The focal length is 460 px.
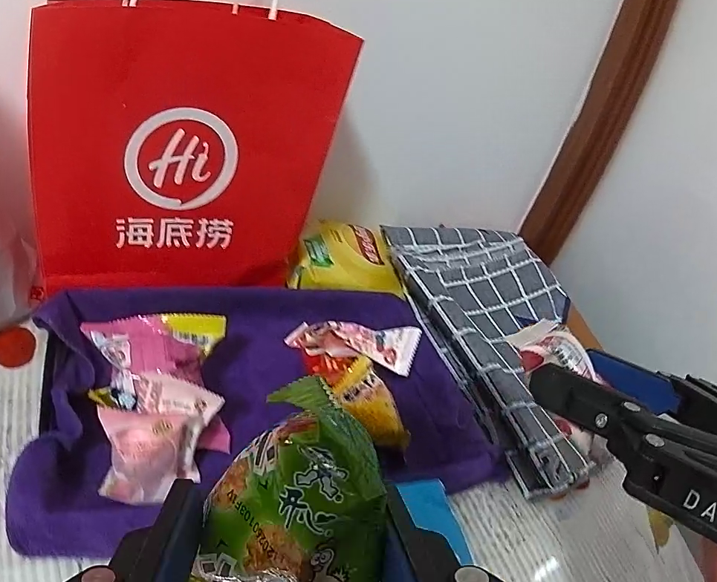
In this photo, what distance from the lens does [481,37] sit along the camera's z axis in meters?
0.47

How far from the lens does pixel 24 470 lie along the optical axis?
19.5 centimetres

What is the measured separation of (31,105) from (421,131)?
0.42 m

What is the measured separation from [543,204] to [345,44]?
0.51 meters

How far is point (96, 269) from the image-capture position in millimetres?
333

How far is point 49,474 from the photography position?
20.4 cm

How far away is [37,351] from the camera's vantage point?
307mm

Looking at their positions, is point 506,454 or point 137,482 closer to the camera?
point 137,482

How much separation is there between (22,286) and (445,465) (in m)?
0.38

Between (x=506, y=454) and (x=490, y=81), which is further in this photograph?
(x=490, y=81)

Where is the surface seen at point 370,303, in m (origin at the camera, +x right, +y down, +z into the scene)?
(0.012, 0.012, 0.458)

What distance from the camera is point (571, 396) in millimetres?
163

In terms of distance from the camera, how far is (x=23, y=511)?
182mm

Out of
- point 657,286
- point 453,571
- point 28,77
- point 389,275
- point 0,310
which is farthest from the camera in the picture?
point 657,286

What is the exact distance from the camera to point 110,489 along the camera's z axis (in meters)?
0.23

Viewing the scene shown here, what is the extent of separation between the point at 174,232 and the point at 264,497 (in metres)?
0.30

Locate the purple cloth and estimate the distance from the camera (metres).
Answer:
(69, 514), 0.190 metres

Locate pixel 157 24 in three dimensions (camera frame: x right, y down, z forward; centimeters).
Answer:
(-11.6, -17.9, 23.7)
